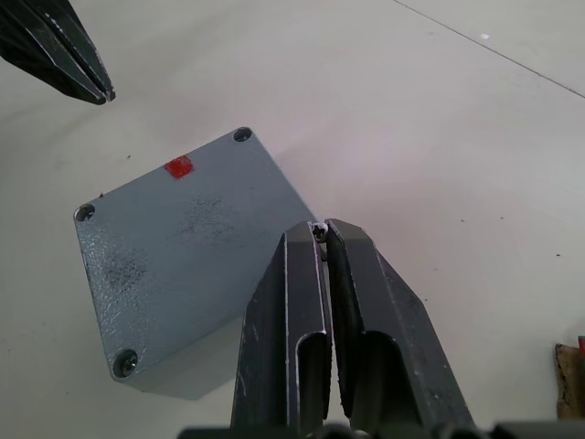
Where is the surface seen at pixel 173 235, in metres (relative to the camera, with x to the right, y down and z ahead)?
(-0.041, 0.006, 0.120)

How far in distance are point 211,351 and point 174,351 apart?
1.7cm

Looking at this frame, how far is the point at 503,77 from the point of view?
0.749 feet

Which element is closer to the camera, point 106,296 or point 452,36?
point 106,296

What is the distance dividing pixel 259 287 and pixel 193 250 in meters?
0.048

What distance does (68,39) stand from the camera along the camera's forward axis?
132 millimetres

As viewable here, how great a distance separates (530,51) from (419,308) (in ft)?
0.834

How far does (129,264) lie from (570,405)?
6.37 inches

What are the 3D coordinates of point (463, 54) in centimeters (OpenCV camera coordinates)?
(11.8, -11.3, 24.7)

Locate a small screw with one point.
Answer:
(317, 230)

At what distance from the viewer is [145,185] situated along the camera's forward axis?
0.440ft

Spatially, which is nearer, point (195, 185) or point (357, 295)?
point (357, 295)

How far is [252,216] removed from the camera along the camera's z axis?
121 millimetres

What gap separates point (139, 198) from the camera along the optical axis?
131 millimetres

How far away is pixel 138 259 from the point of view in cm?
11.7

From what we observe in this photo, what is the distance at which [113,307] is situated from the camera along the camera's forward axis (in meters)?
0.108

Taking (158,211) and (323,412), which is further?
(158,211)

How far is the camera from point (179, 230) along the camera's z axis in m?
0.121
